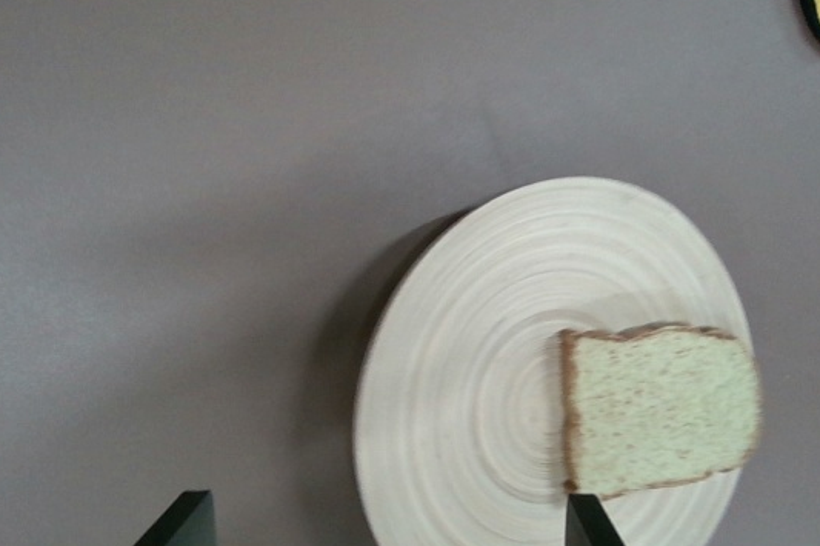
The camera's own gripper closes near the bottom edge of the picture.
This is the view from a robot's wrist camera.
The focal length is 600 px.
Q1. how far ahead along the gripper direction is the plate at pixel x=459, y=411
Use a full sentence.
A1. Depth-wise, along the approach, the plate at pixel x=459, y=411 lies in front of the fingers by 207mm.

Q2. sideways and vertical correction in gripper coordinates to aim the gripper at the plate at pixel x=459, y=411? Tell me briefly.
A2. Shift 29mm right and 23mm down.

